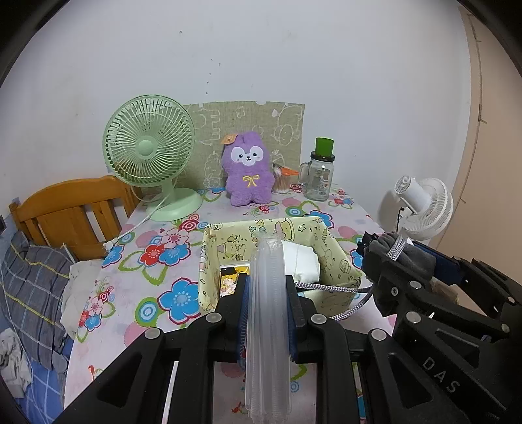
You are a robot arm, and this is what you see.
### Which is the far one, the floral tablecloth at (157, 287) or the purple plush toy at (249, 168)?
the purple plush toy

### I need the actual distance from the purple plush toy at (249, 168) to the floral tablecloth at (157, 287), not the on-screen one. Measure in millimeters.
370 millimeters

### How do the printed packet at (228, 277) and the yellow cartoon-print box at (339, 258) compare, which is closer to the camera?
the yellow cartoon-print box

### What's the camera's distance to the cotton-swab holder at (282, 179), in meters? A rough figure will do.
0.60 meters

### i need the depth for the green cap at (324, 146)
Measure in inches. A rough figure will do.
20 inches

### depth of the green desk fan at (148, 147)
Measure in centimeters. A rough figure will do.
33 centimeters

